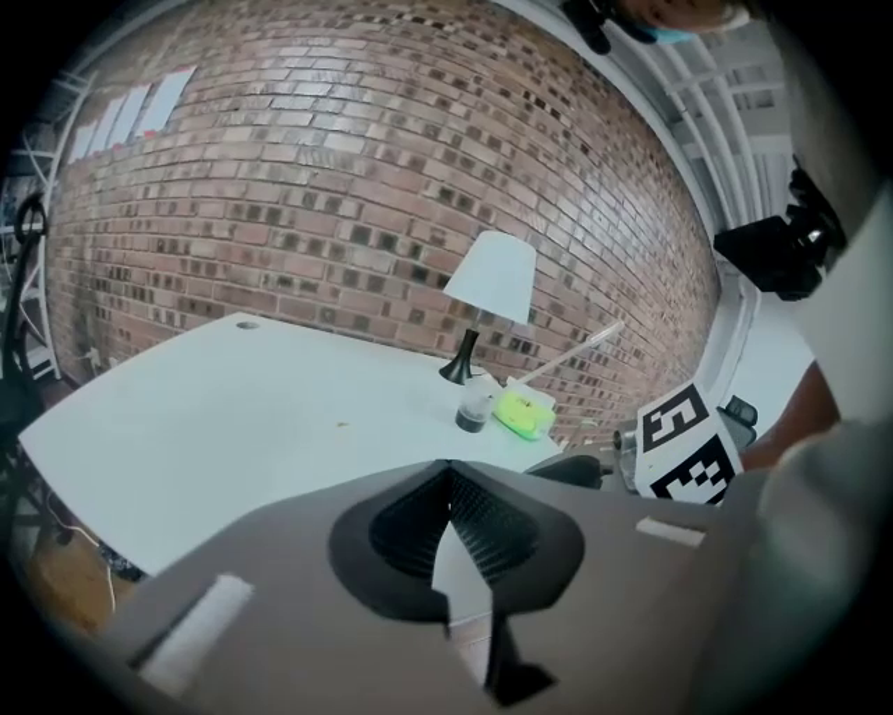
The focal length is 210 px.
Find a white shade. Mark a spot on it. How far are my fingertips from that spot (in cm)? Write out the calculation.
Where the fingertips would meet: at (461, 453), depth ≈ 11.0 cm
White shade: at (494, 279), depth ≈ 40.5 cm
Ahead = object depth - fingertip depth = 40.5 - 11.0 = 29.5 cm
Right of the fingertips ≈ 8.9 cm
Down from the fingertips ≈ -20.8 cm
Distance = sqrt(ahead^2 + right^2 + down^2) = sqrt(29.5^2 + 8.9^2 + (-20.8)^2) = 37.2 cm
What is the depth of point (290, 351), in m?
0.385
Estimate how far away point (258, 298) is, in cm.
47.5
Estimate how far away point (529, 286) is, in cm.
42.9
